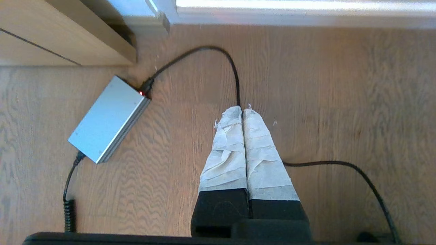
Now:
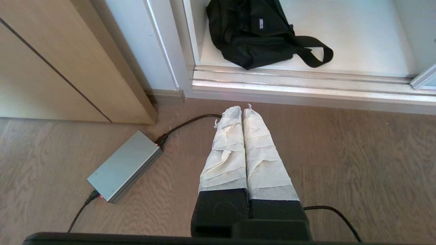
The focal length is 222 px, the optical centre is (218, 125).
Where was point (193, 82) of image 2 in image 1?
[177, 2]
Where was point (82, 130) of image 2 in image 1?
[49, 77]
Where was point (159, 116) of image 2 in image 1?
[139, 53]
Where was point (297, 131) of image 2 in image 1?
[317, 64]
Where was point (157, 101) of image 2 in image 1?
[134, 33]
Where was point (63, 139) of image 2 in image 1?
[30, 90]
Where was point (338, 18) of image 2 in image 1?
out of view
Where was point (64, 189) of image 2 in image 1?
[49, 149]
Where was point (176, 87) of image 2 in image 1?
[155, 12]
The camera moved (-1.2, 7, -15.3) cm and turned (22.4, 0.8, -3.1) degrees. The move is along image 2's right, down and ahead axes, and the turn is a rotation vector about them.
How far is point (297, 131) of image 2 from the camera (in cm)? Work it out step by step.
In image 1: (317, 64)
Lens distortion: small
Corrected for the turn = (317, 64) rotated by (-22.4, -0.8, 3.1) degrees = (312, 158)
Disparity in y = 158 - 131 = 27 px
Pixels from centre = 158 - 125 = 33 px
Depth = (focal length * move down - pixels from centre * move ahead) / disparity = (222 * 7 - 33 * (-15.3)) / 27 = (1554 - (-504.9)) / 27 = 2058.9 / 27 = 76.3 cm
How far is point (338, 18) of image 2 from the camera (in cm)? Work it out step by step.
In image 1: out of view, so can't triangulate
Depth ~ 89.0 cm
